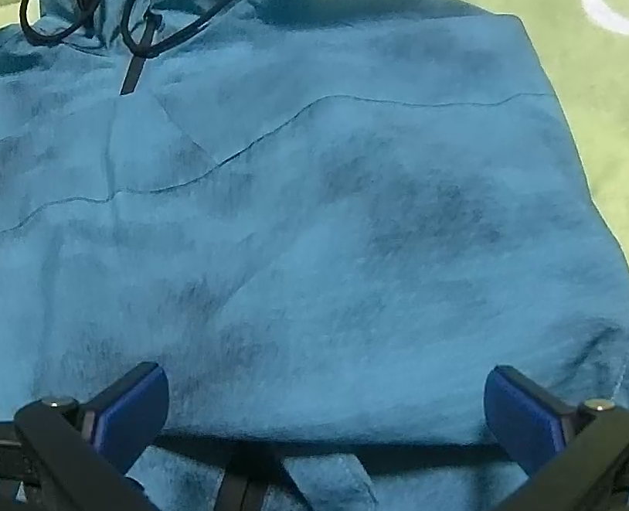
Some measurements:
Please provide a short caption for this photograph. Gripper positioned over a blue garment
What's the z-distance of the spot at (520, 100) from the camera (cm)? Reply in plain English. The spot at (520, 100) sits about 31.0 cm away.
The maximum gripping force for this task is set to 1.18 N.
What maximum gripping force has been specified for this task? The maximum gripping force specified is 1.18 N.
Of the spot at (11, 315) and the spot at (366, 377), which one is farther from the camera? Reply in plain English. The spot at (11, 315) lies farther out.
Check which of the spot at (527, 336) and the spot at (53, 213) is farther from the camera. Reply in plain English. The spot at (53, 213) is the more distant one.
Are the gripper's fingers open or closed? The gripper's fingers are open and spaced apart.
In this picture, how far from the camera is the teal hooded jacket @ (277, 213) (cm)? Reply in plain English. Around 27.6 cm.
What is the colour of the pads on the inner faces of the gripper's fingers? Dark blue
